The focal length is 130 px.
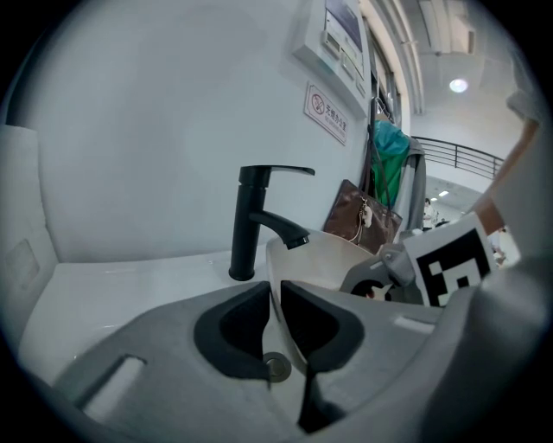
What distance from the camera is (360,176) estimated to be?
1.691 feet

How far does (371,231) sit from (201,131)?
60.7cm

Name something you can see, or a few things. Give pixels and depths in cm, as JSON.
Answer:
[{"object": "brown leather bag", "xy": [359, 221], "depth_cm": 44.5}, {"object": "matte black tap", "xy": [251, 221], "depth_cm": 16.8}]

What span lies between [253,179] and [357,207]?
459mm

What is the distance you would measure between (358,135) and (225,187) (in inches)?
23.26

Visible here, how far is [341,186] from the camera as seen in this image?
49.1 centimetres

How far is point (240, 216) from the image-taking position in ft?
0.557

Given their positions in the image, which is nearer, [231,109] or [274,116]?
[231,109]

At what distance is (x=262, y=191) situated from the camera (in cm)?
16.3

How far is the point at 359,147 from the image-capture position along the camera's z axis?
47.7 cm

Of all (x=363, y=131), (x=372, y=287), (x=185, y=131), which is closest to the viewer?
(x=372, y=287)

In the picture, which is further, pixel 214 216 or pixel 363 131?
pixel 363 131

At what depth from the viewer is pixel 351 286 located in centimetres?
14.6

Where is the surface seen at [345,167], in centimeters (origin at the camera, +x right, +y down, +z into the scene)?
(28.6, -21.6, 48.2)

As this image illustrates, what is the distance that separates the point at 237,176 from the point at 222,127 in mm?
97

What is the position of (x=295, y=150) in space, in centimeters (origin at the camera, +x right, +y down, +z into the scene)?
(5.0, -18.2, 31.6)

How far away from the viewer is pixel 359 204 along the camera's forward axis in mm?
461

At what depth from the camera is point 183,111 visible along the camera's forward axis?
0.151 m
